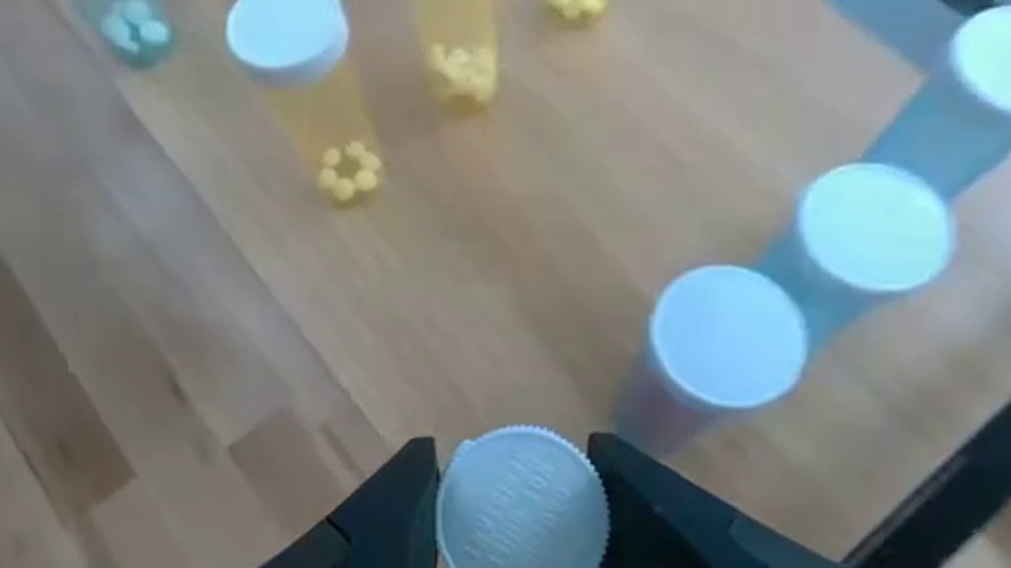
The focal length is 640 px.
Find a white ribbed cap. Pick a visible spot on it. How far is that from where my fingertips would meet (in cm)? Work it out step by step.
Where the fingertips would meet: pixel (518, 461), depth: about 10.9 cm
White ribbed cap: pixel (872, 214), depth: about 11.4 cm
Ahead = object depth - fingertip depth = 11.4 - 10.9 = 0.5 cm
Right of the fingertips: about 6.5 cm
Down from the fingertips: about -4.4 cm
Straight-line distance = sqrt(ahead^2 + right^2 + down^2) = sqrt(0.5^2 + 6.5^2 + (-4.4)^2) = 7.9 cm
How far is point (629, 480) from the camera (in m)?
0.085
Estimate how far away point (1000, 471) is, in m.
0.126
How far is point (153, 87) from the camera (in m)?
0.215
